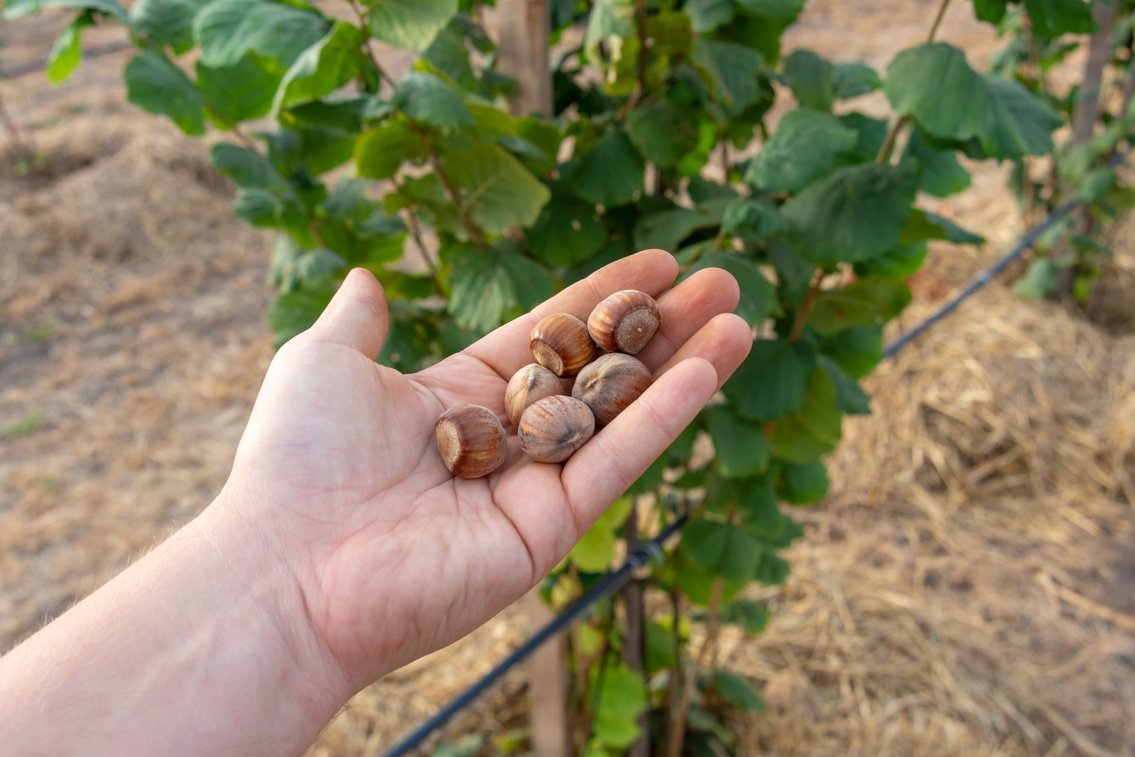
**Jaw opening for the hazelnut at 611,385? Answer in metres. Roughly is fine. Number only.**
0.02

**Give me the range from the camera to the hazelnut at 611,385. Answer in metres. Roughly is fine. Number only.**
0.26

